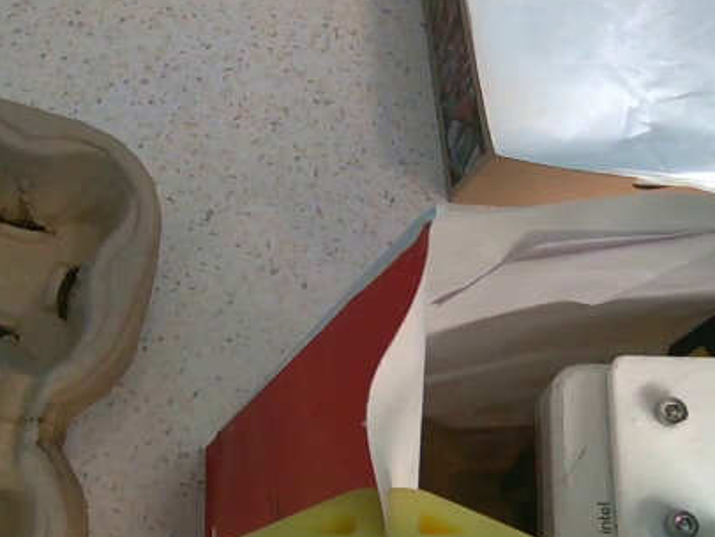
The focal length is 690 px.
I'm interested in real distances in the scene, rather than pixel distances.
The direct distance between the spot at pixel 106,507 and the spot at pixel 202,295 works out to 11 centimetres.
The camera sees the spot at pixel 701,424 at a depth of 12 centimetres.
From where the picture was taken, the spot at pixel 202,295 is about 34 centimetres away.
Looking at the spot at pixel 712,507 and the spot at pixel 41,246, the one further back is the spot at pixel 41,246.
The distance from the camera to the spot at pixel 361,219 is 38 centimetres.
